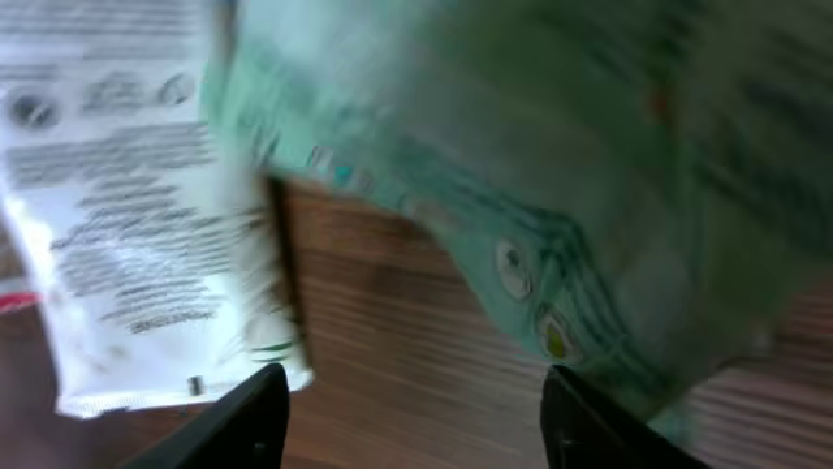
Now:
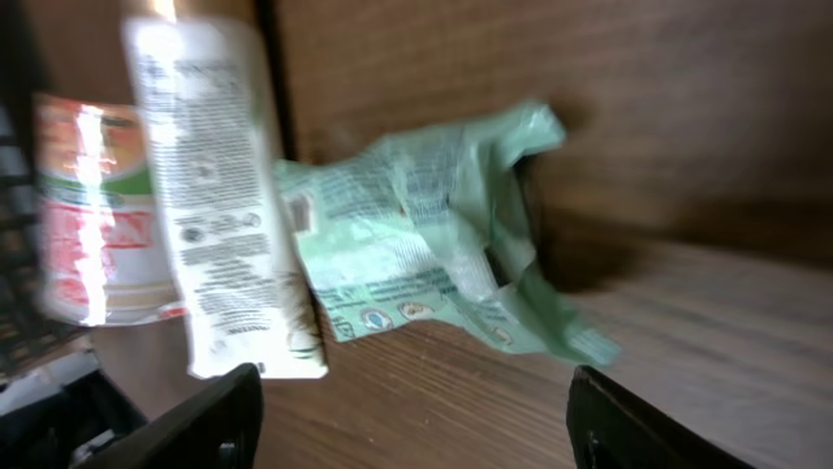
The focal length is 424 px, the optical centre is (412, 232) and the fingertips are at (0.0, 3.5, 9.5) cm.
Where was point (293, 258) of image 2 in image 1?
[259, 174]
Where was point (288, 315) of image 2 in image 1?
[251, 288]
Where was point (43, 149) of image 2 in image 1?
out of view
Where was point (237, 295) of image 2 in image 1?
[150, 251]
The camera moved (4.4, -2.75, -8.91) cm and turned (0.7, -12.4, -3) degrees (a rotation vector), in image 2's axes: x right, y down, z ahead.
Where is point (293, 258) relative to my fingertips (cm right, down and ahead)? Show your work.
Match in image 1: (259, 174)
Lens distortion: small
Corrected for the turn = (259, 174) rotated by (-0.7, 12.4, 3) degrees = (360, 177)
Disparity in y = 177 - 258 = -81 px
Pixels from centre = 177 - 232 = -55 px
Depth = (focal length · move down - pixels from centre · move ahead) / disparity = (424 · (-2.75) - (-55) · (-8.91)) / (-81) = (-1166 - 490.05) / (-81) = -1656.05 / (-81) = 20.4 cm
Right of the camera = (x - centre x) · depth / focal length = (293 - 412) · 20.4 / 424 = -5.7 cm
Down from the camera = (y - centre y) · depth / focal length = (258 - 232) · 20.4 / 424 = 1.3 cm
Offset = (right, down, depth) - fingertips = (-5.7, 1.3, 20.4) - (0.0, 3.5, 9.5) = (-5.7, -2.2, 10.9) cm
Between the fingers? no
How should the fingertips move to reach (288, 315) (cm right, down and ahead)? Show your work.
Match in image 1: (251, 288)
Lens distortion: small
Corrected for the turn = (251, 288) rotated by (-0.7, 12.4, 3) degrees = (347, 284)
Disparity in x = 347 - 288 = 59 px
Pixels from centre = 347 - 412 = -65 px
Depth = (focal length · move right - pixels from centre · move ahead) / disparity = (424 · 4.4 - (-65) · (-8.91)) / 59 = (1865.6 - 579.15) / 59 = 1286.45 / 59 = 21.8 cm
Right of the camera = (x - centre x) · depth / focal length = (288 - 412) · 21.8 / 424 = -6.4 cm
Down from the camera = (y - centre y) · depth / focal length = (315 - 232) · 21.8 / 424 = 4.3 cm
Offset = (right, down, depth) - fingertips = (-6.4, 4.3, 21.8) - (0.0, 3.5, 9.5) = (-6.4, 0.8, 12.3) cm
Between the fingers? no
